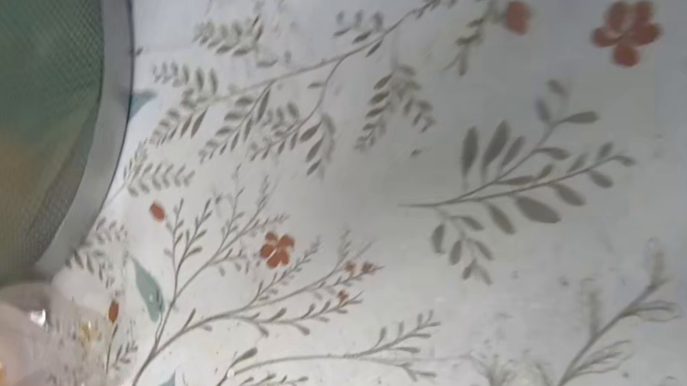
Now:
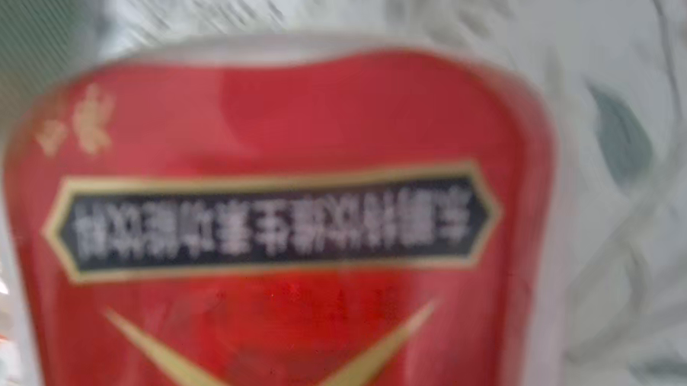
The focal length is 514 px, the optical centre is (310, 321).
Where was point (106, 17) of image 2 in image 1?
[135, 91]
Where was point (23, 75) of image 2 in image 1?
[33, 156]
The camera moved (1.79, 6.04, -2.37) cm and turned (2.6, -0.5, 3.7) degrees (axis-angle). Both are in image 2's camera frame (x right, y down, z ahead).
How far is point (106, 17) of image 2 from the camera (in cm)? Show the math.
In image 1: (135, 91)
Lens distortion: small, but non-square pixels can throw off triangulation
Depth: about 26.2 cm
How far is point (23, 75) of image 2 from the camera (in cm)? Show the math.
In image 1: (33, 156)
Lens distortion: small, but non-square pixels can throw off triangulation
Depth: about 23.9 cm
